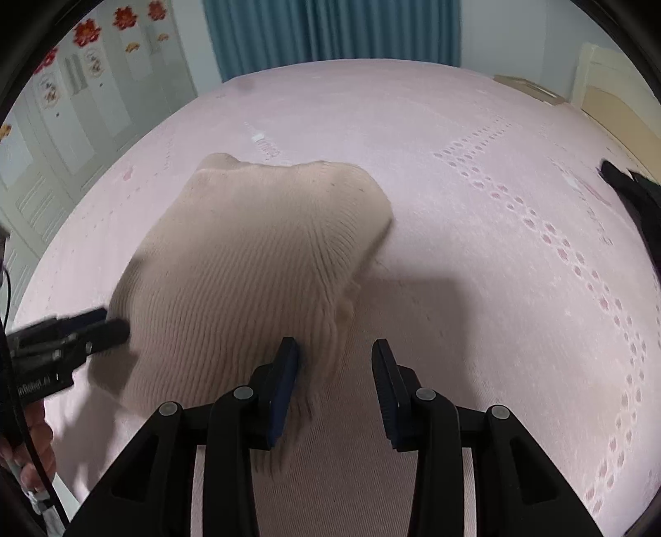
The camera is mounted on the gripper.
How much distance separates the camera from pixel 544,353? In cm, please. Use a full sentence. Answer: Relative to the camera, pixel 544,353 sits at a depth of 13.3 centimetres.
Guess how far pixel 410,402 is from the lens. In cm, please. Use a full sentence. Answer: In this image, the depth of pixel 410,402 is roughly 7.5 centimetres.
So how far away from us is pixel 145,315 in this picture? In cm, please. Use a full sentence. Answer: Looking through the camera, pixel 145,315 is about 14.0 centimetres away.
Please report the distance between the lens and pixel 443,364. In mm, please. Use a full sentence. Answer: The depth of pixel 443,364 is 145 millimetres.
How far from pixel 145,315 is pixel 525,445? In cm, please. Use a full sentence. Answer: The distance separating pixel 525,445 and pixel 145,315 is roughly 21.2 centimetres.
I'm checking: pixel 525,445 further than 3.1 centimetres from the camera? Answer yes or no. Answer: Yes.
